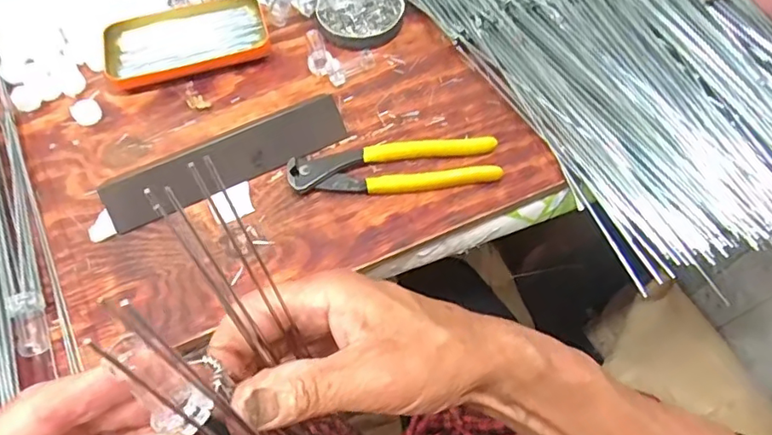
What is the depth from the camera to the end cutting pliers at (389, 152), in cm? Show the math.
Edge pixels: (288, 183), (496, 148)
Physical size across the view: about 16.8 cm
Apparent size = sqrt((496 - 288)^2 + (183 - 148)^2) = 211 px
Focal length: about 550 px
Depth = focal length * physical size / apparent size = 550 * 16.8 / 211 = 43.8 cm
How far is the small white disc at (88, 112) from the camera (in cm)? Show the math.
Edge pixels: (69, 112), (103, 112)
Physical size across the view: about 2.9 cm
Apparent size = 103 - 69 = 34 px
Depth = focal length * physical size / apparent size = 550 * 2.9 / 34 = 46.9 cm
